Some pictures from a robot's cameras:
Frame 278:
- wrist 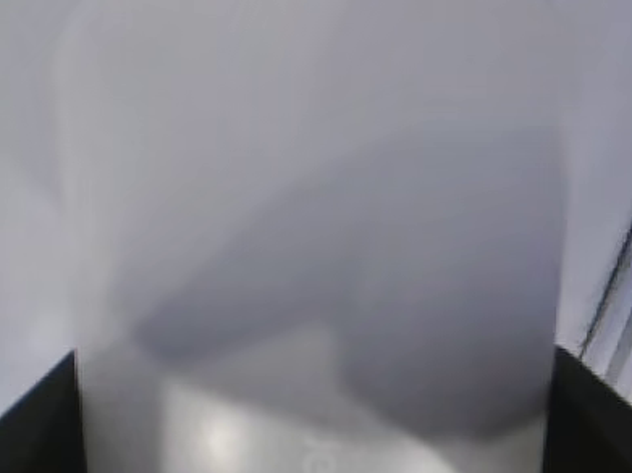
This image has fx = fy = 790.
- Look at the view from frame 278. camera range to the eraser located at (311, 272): 0.10 meters
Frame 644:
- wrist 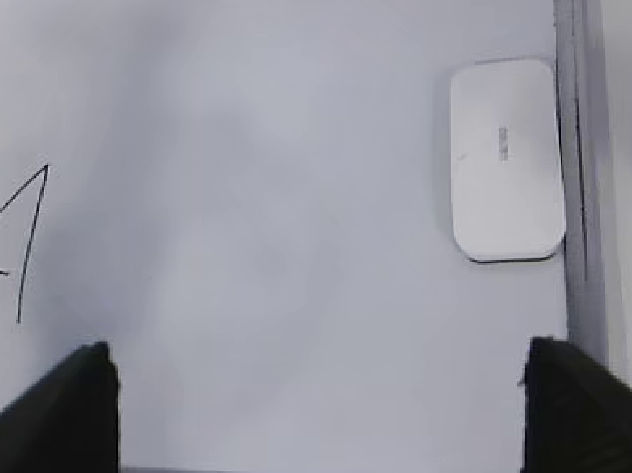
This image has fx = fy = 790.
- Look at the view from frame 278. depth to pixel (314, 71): 0.10 meters
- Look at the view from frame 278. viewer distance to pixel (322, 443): 0.11 meters
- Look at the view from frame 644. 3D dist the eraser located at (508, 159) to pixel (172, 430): 0.25 meters
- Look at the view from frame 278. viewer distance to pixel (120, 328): 0.11 meters
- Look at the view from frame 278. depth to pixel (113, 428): 0.11 meters
